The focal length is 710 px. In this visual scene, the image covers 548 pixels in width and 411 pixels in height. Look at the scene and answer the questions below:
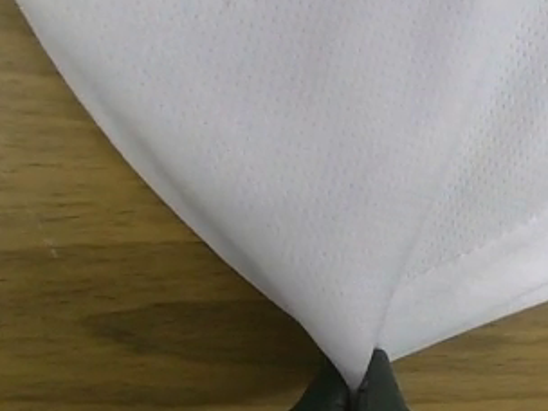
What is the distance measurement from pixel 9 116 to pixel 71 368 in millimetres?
49

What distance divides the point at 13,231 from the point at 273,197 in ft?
0.144

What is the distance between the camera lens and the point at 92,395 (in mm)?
142

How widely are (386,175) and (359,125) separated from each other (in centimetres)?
1.1

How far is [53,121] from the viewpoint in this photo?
0.121 meters

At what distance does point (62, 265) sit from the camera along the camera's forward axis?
131 millimetres

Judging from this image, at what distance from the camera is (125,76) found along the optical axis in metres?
0.117

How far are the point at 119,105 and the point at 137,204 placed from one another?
19 mm

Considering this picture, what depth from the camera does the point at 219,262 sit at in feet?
0.444

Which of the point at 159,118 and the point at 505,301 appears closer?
the point at 159,118

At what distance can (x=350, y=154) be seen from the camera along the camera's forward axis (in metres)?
0.127

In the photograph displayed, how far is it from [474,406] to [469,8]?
0.303ft

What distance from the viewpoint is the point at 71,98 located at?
12.1 centimetres

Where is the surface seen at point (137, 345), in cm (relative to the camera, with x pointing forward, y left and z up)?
(13.9, 2.6, -2.7)

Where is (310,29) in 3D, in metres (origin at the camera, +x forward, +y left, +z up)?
(0.119, -0.006, 0.028)

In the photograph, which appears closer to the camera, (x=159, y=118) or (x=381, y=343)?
(x=159, y=118)

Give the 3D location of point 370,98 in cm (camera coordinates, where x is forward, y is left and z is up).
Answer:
(12.4, -1.7, 1.8)

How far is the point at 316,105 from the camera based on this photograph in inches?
4.87

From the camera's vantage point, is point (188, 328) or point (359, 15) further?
point (188, 328)

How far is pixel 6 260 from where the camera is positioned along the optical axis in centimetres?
12.9

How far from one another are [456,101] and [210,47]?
0.043 m
